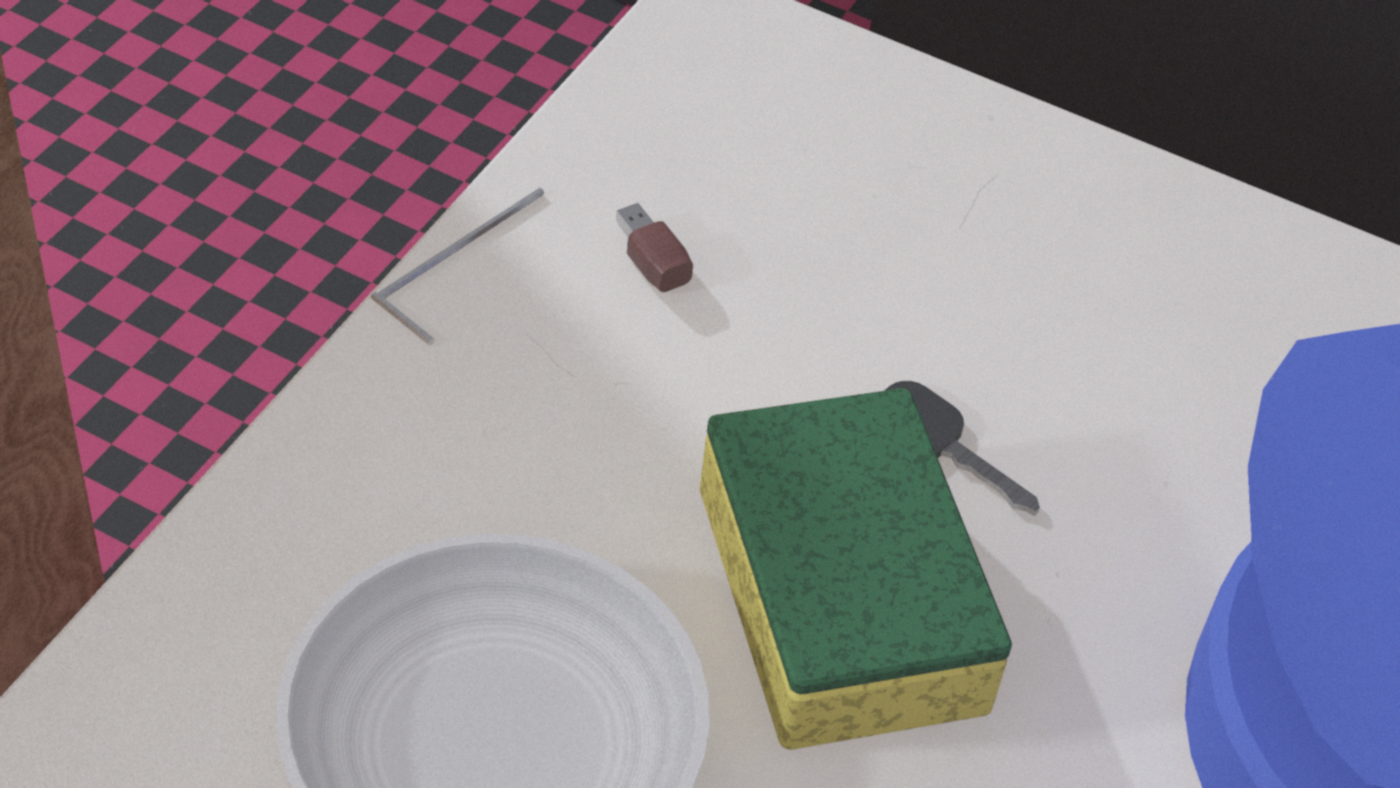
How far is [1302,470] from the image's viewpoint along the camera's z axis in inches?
22.22

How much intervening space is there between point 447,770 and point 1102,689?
0.596 ft

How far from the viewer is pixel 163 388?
156.5 cm

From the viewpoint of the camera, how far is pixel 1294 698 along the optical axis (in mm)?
602

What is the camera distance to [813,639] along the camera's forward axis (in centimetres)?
60.4

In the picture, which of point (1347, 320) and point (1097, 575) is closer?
point (1097, 575)

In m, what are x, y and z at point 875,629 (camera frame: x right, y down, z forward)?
(0.046, 0.062, 0.608)

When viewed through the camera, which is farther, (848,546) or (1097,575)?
(1097,575)

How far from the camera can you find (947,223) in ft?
2.487

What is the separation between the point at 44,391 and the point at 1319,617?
87.6 centimetres

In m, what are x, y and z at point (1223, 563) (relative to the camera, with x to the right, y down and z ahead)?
(0.152, 0.049, 0.674)

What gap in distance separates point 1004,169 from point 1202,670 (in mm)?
220

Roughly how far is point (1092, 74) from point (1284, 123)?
9.4 centimetres

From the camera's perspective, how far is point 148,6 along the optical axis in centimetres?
181.9

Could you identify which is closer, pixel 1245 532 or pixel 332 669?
pixel 332 669

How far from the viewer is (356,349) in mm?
703

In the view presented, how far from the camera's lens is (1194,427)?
2.323 ft
